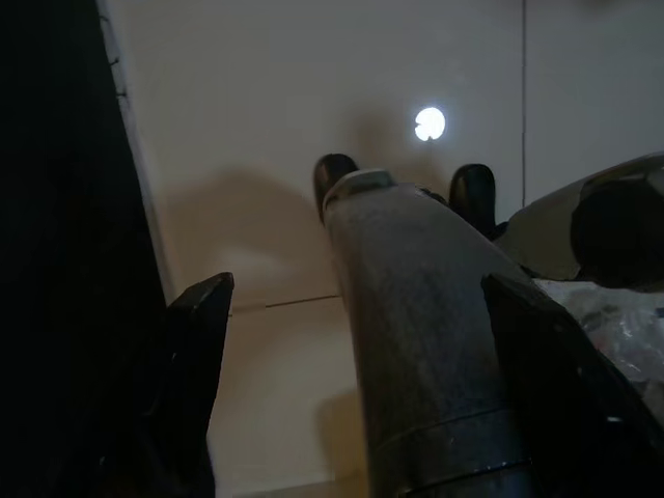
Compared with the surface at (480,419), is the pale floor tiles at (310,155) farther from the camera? yes
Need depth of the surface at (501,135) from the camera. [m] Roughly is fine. about 0.61 m
